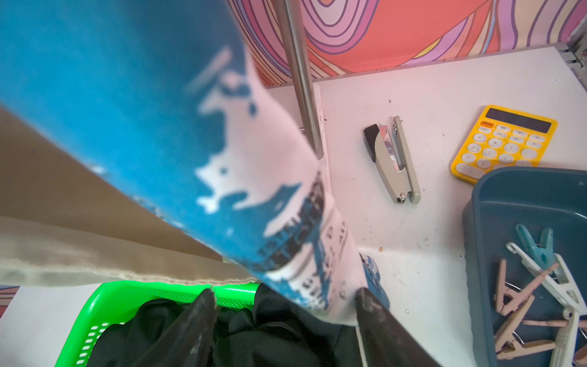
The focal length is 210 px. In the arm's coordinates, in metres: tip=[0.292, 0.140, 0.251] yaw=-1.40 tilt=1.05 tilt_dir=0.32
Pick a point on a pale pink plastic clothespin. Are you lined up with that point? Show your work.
Pale pink plastic clothespin: pixel (518, 297)
Spot straight below the gripper: (327, 316)
Offset right in the image ≈ 0.216 m
Offset up in the image ≈ 0.018 m
Image right, in the arm's axes = (cos(yaw), sin(yaw)) = (cos(-1.40), sin(-1.40)) = (0.170, -0.985)
Image up, in the arm's axes = (-sin(yaw), cos(yaw)) = (0.985, 0.170)
Move = offset right * image right + offset up * image up = 0.216 * (0.170, -0.985) + 0.018 * (0.985, 0.170) = (0.054, -0.210) m
Target = tip + move = (0.292, 0.140) + (0.054, -0.210) = (0.346, -0.070) m
Length of the move = sqrt(0.054^2 + (-0.210)^2) = 0.217 m
Lined up (within 0.02 m)? 0.217 >= 0.02, so no
